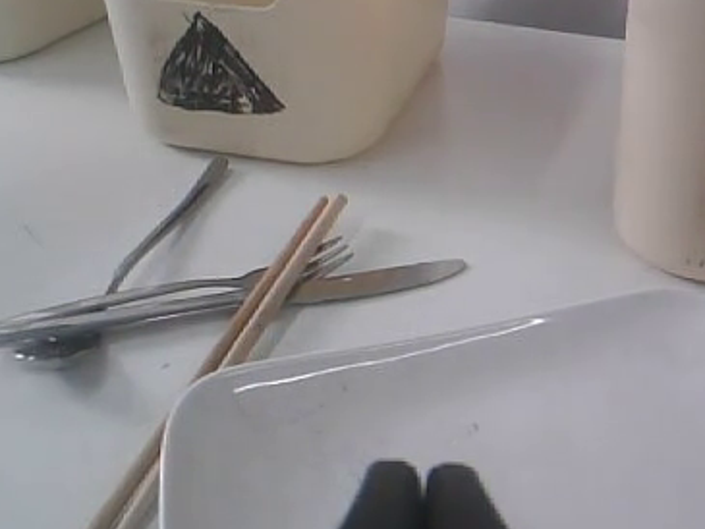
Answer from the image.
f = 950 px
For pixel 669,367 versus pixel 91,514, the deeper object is pixel 669,367.
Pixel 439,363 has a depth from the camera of 41.1 centimetres.
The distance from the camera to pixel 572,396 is 39.3 centimetres.
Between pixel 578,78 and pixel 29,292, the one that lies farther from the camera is pixel 578,78.
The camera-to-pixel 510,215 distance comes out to 53.1 centimetres.
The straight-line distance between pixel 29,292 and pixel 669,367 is 30.4 centimetres.
